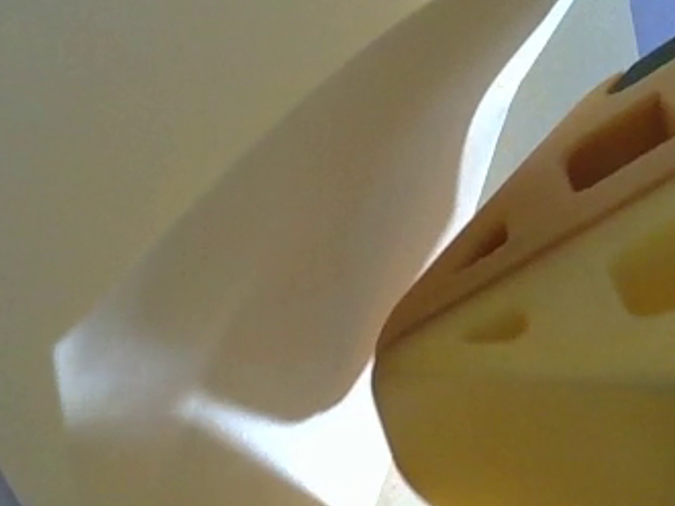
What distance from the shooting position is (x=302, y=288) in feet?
0.280

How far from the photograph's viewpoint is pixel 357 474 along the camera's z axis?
93mm

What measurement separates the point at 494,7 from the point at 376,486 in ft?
0.193

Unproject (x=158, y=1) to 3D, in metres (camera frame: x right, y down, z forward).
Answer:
(-0.016, -0.023, 0.073)

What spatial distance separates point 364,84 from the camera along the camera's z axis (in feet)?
0.284

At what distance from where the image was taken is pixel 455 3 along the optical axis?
0.092 metres

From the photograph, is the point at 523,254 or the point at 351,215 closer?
the point at 523,254

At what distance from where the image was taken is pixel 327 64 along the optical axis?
84 millimetres

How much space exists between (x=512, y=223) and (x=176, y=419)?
0.038 meters

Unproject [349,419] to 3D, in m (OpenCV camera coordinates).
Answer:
(0.001, 0.019, 0.091)

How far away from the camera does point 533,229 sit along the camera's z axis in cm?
6.6

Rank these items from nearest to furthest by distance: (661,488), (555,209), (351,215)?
(661,488), (555,209), (351,215)

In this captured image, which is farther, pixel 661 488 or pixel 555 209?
pixel 555 209

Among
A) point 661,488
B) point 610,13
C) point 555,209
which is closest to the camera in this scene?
point 661,488

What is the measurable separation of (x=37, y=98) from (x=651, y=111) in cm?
5.3

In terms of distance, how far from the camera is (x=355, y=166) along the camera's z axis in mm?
87

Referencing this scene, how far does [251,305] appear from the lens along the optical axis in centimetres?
8.2

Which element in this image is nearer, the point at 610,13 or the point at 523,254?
the point at 523,254

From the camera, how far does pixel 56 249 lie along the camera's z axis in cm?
7.0

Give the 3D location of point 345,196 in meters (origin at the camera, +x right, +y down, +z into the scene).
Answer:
(0.001, -0.006, 0.087)

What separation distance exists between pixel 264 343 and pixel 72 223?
2.3 cm

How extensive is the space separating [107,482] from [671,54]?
6.7 centimetres
